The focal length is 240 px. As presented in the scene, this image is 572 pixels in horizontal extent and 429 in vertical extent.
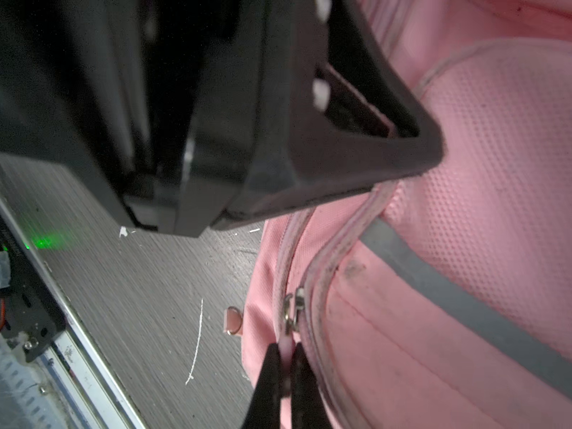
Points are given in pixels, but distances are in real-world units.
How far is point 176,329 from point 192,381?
0.05 m

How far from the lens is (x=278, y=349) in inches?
3.28

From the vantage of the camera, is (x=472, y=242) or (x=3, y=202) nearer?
(x=472, y=242)

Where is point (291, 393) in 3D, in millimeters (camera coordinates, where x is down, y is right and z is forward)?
(47, 2, 67)

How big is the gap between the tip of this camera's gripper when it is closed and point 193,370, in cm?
16.9

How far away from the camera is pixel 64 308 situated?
244 millimetres

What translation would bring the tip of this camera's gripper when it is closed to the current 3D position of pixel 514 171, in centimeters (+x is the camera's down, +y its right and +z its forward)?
(-6.3, 6.5, -2.6)

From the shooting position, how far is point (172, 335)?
0.719ft

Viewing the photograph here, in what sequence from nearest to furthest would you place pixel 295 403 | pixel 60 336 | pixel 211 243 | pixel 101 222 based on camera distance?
pixel 295 403 → pixel 211 243 → pixel 101 222 → pixel 60 336

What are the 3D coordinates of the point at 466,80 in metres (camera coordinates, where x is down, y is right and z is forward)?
(-0.038, 0.055, 0.073)

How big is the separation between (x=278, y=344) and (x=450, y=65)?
0.341 feet

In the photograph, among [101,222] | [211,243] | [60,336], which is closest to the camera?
[211,243]

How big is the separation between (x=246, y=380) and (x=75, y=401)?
0.20 metres

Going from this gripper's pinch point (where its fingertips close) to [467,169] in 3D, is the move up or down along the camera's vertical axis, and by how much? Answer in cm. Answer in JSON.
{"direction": "up", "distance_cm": 6.3}

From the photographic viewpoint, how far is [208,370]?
0.21m

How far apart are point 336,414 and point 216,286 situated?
0.14m

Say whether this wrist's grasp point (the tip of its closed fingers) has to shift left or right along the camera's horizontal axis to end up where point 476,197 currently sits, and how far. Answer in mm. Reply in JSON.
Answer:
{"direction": "right", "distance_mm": 56}

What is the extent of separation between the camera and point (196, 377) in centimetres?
21.6

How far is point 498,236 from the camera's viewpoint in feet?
0.23

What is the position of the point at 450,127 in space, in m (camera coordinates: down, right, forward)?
(-0.025, 0.050, 0.073)

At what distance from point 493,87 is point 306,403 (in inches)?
3.91

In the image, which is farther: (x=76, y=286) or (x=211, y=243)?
(x=76, y=286)

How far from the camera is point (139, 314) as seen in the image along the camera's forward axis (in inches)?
8.89

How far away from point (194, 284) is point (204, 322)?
0.03m

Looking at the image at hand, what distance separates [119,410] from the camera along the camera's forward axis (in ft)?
0.78

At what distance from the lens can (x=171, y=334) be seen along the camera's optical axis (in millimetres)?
219

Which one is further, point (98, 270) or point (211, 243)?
point (98, 270)
